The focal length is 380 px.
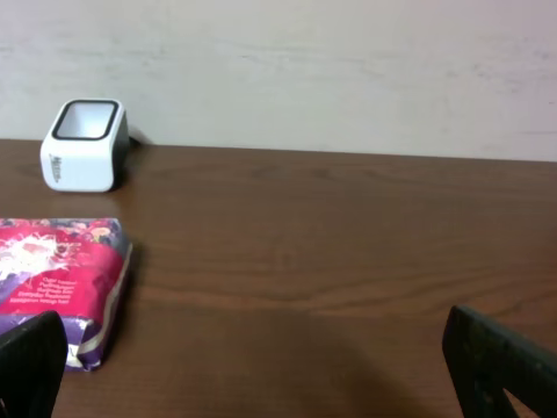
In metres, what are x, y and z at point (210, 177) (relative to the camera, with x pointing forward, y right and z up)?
(0.522, -0.096, 0.045)

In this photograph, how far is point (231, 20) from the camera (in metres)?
0.510

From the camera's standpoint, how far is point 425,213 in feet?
1.573

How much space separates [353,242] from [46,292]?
295mm

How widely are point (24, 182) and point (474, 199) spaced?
23.61 inches

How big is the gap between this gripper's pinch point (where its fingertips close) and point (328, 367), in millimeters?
206

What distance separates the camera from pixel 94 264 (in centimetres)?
26.8

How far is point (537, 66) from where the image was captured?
57.4 cm

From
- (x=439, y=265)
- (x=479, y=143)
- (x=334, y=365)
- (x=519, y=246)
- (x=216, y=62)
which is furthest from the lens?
(x=479, y=143)

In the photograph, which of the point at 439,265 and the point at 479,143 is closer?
the point at 439,265

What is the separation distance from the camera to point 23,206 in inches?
16.75

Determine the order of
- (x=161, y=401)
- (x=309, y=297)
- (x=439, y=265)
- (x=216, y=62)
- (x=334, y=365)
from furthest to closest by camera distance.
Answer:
(x=216, y=62)
(x=439, y=265)
(x=309, y=297)
(x=334, y=365)
(x=161, y=401)

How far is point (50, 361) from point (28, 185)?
0.477m

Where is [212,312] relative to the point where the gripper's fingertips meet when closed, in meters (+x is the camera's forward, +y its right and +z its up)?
(0.219, -0.048, -0.053)

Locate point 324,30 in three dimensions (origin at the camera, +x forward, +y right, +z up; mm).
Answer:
(527, 63, 248)

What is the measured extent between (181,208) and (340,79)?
30.4 cm

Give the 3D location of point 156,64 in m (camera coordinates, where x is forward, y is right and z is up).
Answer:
(0.534, -0.179, 0.211)

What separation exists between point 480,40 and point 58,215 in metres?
0.607

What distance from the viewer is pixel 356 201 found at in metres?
0.493

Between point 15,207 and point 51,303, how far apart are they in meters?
0.264

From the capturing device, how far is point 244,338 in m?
0.294

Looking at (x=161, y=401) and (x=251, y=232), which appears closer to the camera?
(x=161, y=401)

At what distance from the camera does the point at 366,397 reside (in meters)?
0.261

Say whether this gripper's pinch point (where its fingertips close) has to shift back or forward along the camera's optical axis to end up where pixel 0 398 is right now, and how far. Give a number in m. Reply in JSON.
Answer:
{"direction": "back", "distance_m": 0.027}

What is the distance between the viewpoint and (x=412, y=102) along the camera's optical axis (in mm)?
589

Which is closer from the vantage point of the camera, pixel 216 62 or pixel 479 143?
pixel 216 62

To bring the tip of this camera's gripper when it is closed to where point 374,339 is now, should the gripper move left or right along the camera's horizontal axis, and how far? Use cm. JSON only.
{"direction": "right", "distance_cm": 8.3}
